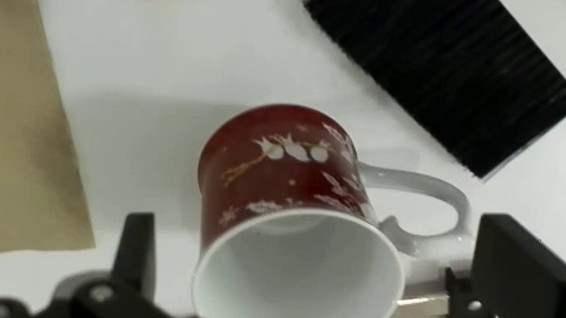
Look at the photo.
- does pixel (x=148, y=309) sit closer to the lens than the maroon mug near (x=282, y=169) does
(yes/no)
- yes
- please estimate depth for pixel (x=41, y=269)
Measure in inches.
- about 14.3 in
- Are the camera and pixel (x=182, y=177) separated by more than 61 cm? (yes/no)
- no
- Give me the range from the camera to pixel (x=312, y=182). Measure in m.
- about 0.261 m
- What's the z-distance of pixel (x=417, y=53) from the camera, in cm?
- about 28.8 cm
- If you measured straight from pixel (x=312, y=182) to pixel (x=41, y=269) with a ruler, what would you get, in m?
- about 0.206 m
